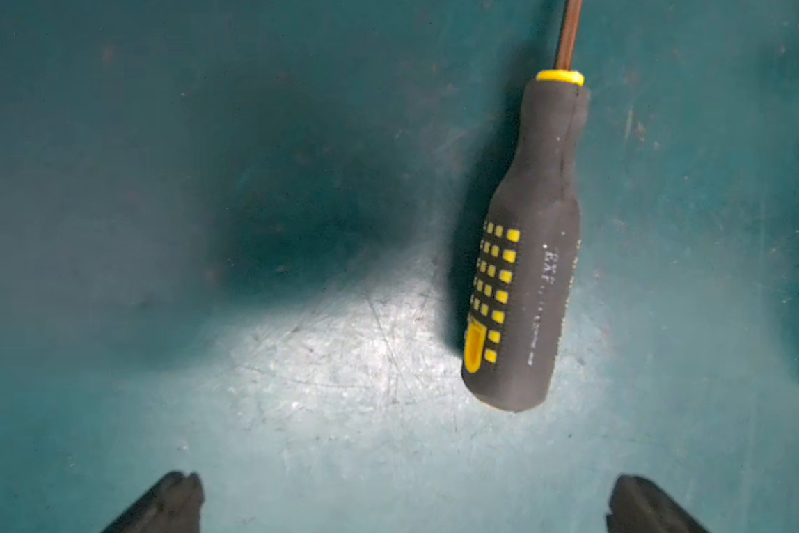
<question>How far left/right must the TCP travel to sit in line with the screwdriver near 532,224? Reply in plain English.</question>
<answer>The off-center distance of the screwdriver near 532,224 from the gripper centerline is 3.4 cm right.</answer>
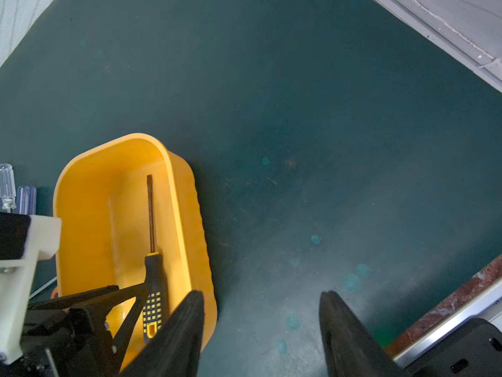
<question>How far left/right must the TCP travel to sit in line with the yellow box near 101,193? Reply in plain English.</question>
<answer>The off-center distance of the yellow box from the gripper centerline is 22.5 cm left.</answer>
